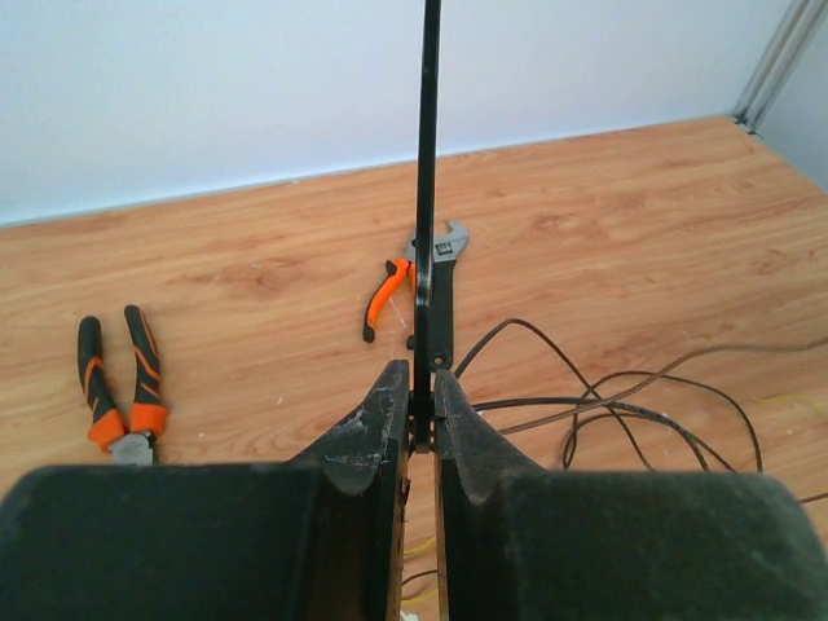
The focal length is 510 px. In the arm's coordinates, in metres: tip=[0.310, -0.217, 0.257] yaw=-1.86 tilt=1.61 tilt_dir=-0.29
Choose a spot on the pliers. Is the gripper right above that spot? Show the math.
Pliers: at (131, 445)
Going straight down, the gripper lands at: (417, 589)
Gap right in the picture: about -0.213 m
Gap up in the picture: about 0.084 m
Picture right, in the arm's axes = (cos(yaw), sin(yaw)) = (cos(-1.86), sin(-1.86)) = (-0.285, -0.958)
Picture up, in the arm's axes = (-sin(yaw), cos(yaw)) = (0.958, -0.285)
Move = gap right * picture right + gap up * picture up = -0.213 * (-0.285, -0.958) + 0.084 * (0.958, -0.285) = (0.141, 0.180) m
Goal = tip + move = (0.310, -0.217) + (0.141, 0.180) = (0.451, -0.037) m
Length of the move = sqrt(0.141^2 + 0.180^2) = 0.229 m
Lined up (within 0.02 m)? 0.229 >= 0.02, so no
